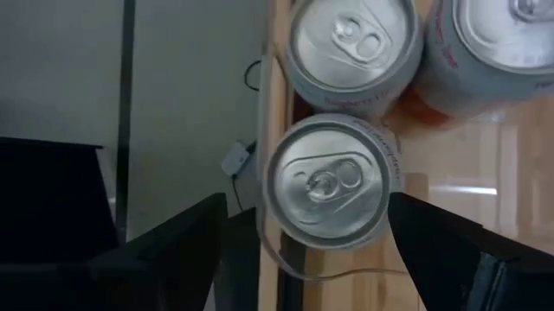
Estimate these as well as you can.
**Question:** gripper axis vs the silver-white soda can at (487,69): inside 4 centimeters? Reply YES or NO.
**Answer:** NO

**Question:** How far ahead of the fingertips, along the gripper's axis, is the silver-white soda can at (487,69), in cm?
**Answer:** 1.3 centimeters

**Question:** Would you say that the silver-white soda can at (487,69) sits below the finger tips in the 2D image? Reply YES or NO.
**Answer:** NO

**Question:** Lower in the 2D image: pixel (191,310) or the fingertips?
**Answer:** pixel (191,310)

